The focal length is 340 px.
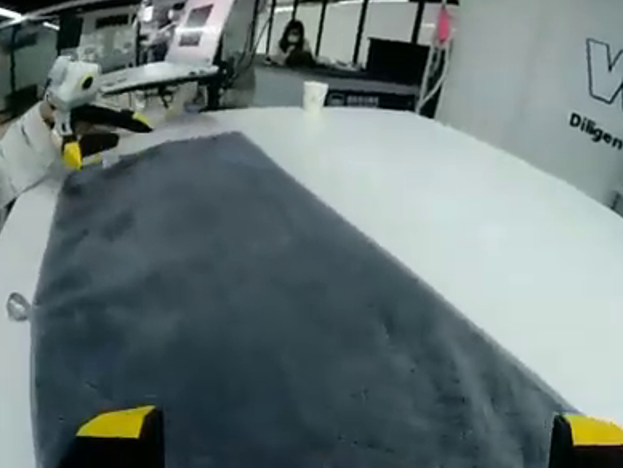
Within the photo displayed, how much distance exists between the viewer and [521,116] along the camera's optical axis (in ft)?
7.206

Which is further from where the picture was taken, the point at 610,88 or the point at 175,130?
the point at 610,88

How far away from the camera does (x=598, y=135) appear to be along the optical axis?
67.38 inches

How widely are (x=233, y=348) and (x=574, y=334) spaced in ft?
1.017

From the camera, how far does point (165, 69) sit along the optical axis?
688mm

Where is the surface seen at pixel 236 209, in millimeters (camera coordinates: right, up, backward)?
(-86, 29, -381)

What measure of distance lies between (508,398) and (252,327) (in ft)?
0.625

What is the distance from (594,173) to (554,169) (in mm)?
343

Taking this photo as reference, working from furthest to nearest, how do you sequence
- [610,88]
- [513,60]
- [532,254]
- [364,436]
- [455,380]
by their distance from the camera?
[513,60] > [610,88] > [532,254] > [455,380] > [364,436]

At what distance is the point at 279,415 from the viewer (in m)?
0.175

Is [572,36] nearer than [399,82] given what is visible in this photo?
Yes

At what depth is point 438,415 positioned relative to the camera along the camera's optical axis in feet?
0.581

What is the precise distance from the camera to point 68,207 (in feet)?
1.186

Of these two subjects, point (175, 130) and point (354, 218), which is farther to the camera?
point (175, 130)

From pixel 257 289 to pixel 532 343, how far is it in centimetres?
24.1

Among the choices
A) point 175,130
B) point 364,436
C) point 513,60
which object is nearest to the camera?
point 364,436

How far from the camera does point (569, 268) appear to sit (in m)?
0.353

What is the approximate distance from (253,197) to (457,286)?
254 mm

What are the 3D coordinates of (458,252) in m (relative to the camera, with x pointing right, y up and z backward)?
(0.164, -0.019, -0.354)

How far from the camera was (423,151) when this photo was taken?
707mm

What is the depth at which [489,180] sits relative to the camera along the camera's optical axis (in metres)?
0.609

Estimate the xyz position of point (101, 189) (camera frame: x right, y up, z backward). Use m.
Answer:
(-0.294, 0.067, -0.407)

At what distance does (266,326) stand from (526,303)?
25.0 cm
